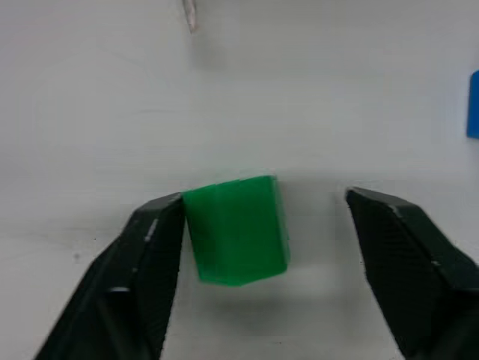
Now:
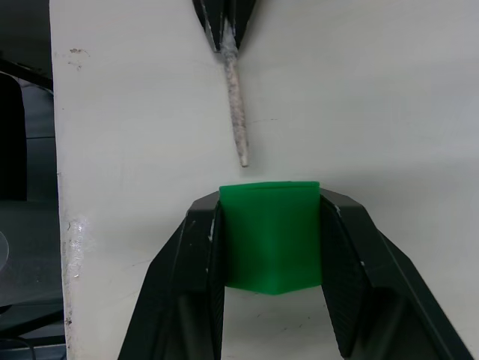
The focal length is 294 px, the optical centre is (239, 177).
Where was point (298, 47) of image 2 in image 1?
[212, 52]
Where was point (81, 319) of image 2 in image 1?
out of view
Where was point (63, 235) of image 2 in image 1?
out of view
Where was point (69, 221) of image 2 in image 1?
out of view
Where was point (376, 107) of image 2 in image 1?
[275, 124]
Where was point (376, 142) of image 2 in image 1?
[267, 158]
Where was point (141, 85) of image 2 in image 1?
[44, 59]
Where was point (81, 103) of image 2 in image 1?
out of view
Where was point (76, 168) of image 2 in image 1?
out of view
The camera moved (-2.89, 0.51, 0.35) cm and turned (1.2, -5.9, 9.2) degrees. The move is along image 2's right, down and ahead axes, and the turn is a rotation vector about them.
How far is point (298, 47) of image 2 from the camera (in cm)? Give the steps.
Match in image 1: (212, 52)
Lens distortion: small
Without the rotation = (212, 52) rotated by (-1.2, 5.9, -9.2) degrees = (224, 63)
Shift in x = 224 - 298 = -74 px
Pixels from centre = 224 - 239 = -15 px
Depth = (focal length * move right - pixels from centre * move ahead) / shift = (294 * (-2.89) - (-15) * 0.35) / (-74) = (-849.66 - (-5.25)) / (-74) = -844.41 / (-74) = 11.4 cm
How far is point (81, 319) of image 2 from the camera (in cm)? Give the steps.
Match in image 1: out of view, so can't triangulate
Estimated depth ≈ 9.7 cm
